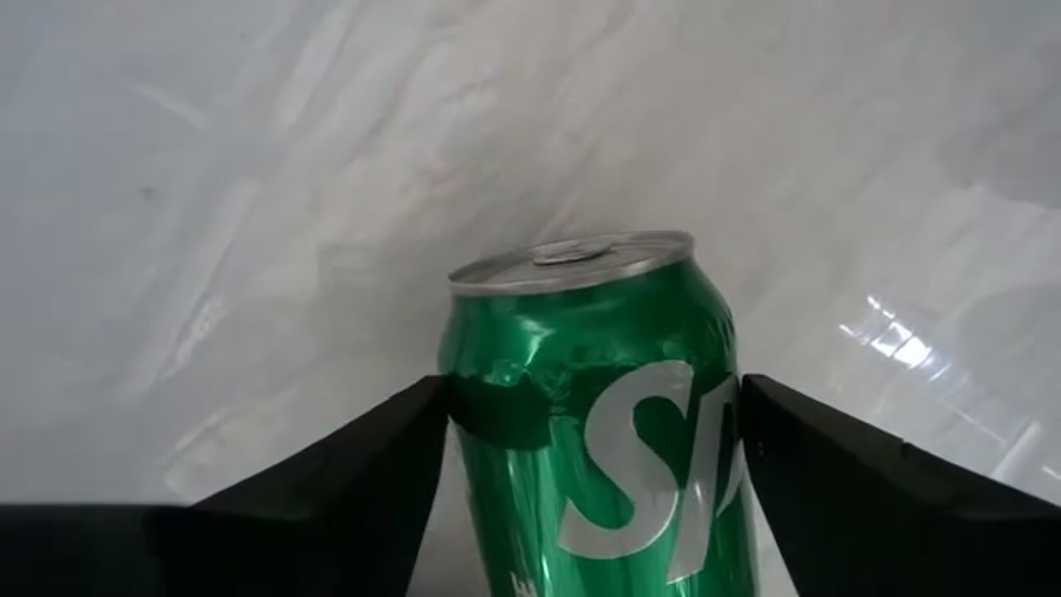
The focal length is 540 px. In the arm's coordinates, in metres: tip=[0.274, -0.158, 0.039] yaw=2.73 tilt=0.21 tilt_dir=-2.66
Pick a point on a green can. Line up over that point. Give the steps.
Green can: at (599, 413)
Spot straight below the gripper: (585, 396)
Gap right in the image ≈ -0.003 m
Gap up in the image ≈ 0.006 m (measured parallel to the ground, though from here the point appears below the landing spot)
Image right, in the arm's axes = (cos(yaw), sin(yaw)) = (cos(2.73), sin(2.73)) = (-0.916, 0.400)
Image up, in the arm's axes = (-sin(yaw), cos(yaw)) = (-0.400, -0.916)
Move = gap right · image right + gap up · image up = -0.003 · (-0.916, 0.400) + 0.006 · (-0.400, -0.916) = (0.000, -0.007) m
New position = tip + move = (0.274, -0.158) + (0.000, -0.007) = (0.274, -0.165) m
Length of the move = √(0.000² + (-0.007)²) = 0.007 m
Already lined up (within 0.02 m)? 0.007 < 0.02, so yes
